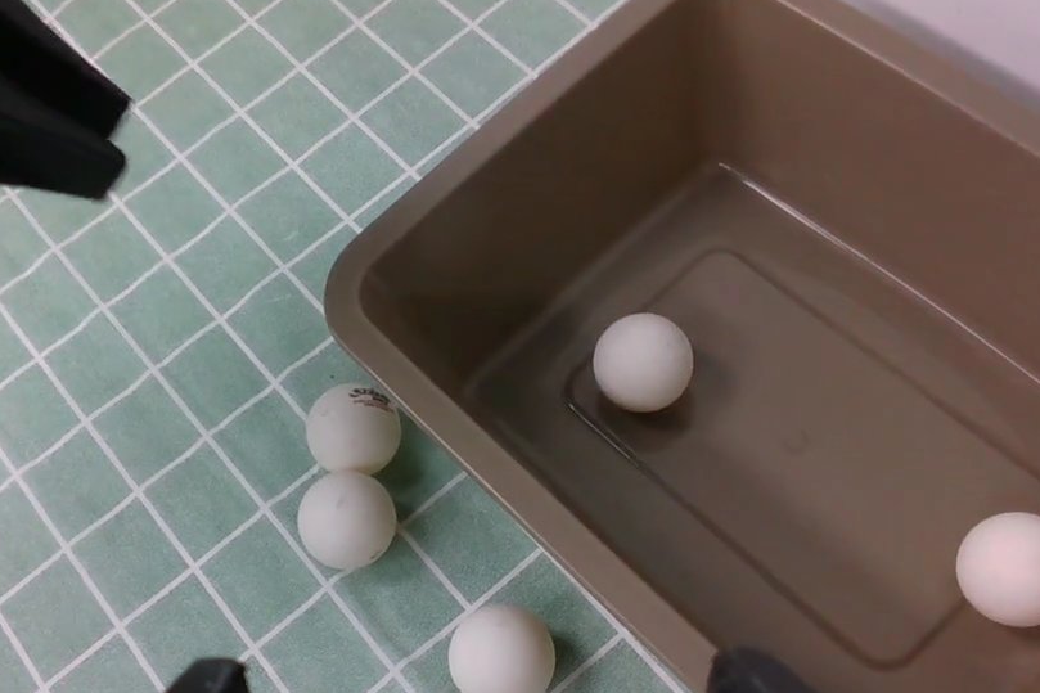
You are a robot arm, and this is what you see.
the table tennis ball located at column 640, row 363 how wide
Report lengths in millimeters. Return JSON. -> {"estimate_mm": 41}
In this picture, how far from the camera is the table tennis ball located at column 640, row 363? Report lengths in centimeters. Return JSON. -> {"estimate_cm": 47.1}
